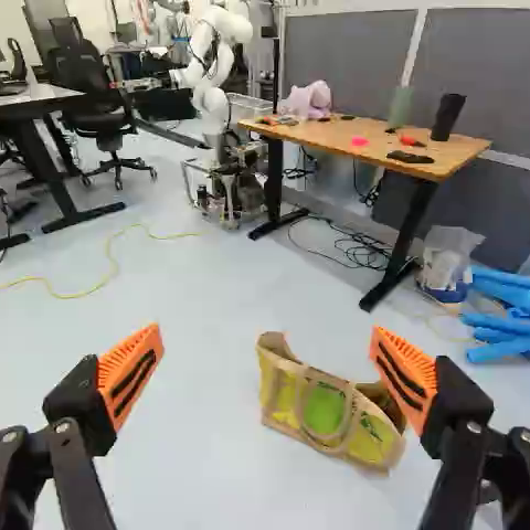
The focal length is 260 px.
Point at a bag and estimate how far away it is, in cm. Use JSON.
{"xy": [288, 402], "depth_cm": 86.3}
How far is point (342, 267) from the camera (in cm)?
156.9
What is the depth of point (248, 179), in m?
1.736
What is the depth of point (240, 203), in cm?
176.3
